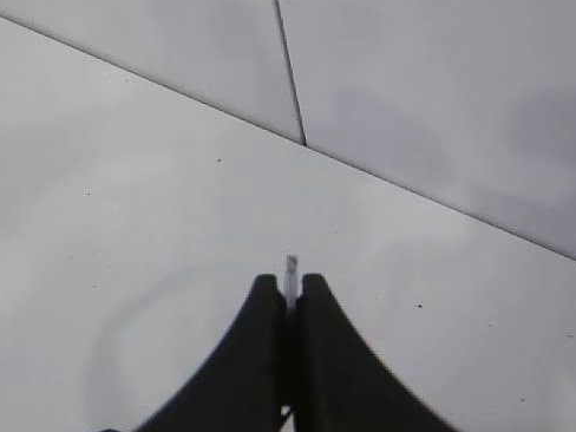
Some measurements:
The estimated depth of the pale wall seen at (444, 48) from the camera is 272 mm.
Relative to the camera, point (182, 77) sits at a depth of 449 mm.
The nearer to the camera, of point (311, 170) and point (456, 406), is point (456, 406).
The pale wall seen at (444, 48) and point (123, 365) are 241 mm apart.
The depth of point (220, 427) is 69 mm.
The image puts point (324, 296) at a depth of 105 mm.
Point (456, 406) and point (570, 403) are 54 mm apart.
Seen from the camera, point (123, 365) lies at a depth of 332 mm.
